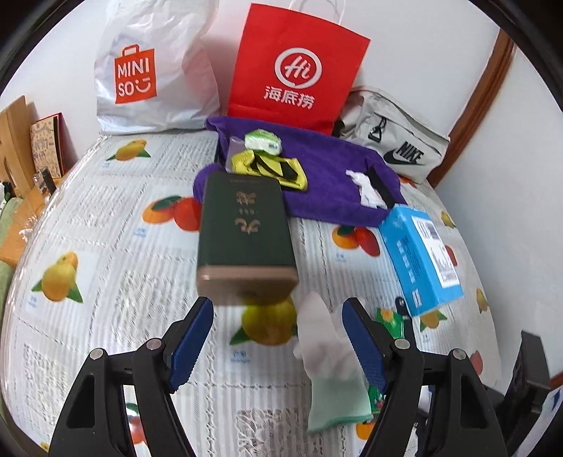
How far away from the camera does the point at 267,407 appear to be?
150 millimetres

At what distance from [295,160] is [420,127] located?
1.259 feet

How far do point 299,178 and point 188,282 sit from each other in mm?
199

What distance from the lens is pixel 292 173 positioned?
0.970 feet

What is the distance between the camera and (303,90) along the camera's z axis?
13.14 inches

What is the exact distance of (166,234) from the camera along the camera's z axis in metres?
0.220

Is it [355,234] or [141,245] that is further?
[355,234]

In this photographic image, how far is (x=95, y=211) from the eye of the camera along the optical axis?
20.4 cm

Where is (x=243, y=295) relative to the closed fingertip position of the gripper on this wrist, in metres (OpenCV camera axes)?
(-0.029, 0.008, 0.045)

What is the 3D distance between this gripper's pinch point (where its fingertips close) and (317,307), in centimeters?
5.3

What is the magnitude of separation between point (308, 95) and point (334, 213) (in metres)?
0.253

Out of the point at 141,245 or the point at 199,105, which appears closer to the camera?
the point at 141,245

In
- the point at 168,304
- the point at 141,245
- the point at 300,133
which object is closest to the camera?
the point at 168,304

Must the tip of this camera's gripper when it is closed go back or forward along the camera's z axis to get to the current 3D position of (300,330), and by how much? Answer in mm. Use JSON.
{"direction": "forward", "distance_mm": 29}

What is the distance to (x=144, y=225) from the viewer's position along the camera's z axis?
0.218 metres

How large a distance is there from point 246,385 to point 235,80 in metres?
0.459

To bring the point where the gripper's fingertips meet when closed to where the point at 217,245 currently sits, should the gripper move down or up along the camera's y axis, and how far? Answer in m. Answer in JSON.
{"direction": "up", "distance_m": 0.034}

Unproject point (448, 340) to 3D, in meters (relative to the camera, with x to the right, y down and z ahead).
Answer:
(0.266, 0.150, 0.234)

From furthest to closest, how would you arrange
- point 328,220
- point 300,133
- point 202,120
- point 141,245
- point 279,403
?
point 300,133 → point 202,120 → point 328,220 → point 141,245 → point 279,403

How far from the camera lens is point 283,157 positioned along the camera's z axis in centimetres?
36.4

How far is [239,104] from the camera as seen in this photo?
1.176 ft

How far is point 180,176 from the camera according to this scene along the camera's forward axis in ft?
0.900

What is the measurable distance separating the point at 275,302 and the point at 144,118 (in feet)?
1.200

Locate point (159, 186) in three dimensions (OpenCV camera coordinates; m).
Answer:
(-0.161, -0.079, 0.255)

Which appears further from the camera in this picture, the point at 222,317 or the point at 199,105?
the point at 199,105

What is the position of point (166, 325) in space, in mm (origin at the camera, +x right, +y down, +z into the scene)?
(-101, 73, 167)

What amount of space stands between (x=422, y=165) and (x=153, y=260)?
616 millimetres
